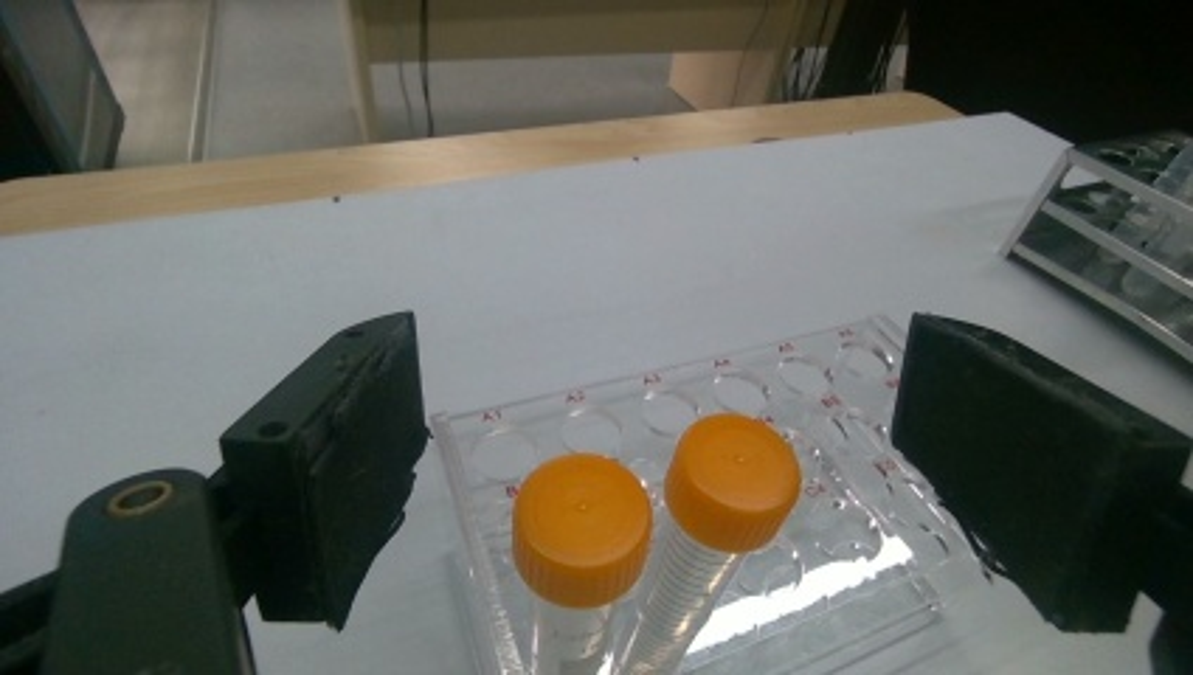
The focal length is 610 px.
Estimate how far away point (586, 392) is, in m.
0.17
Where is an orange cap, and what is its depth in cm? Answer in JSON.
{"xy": [581, 504], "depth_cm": 9.0}
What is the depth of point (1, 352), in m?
0.25
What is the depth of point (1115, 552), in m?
0.07
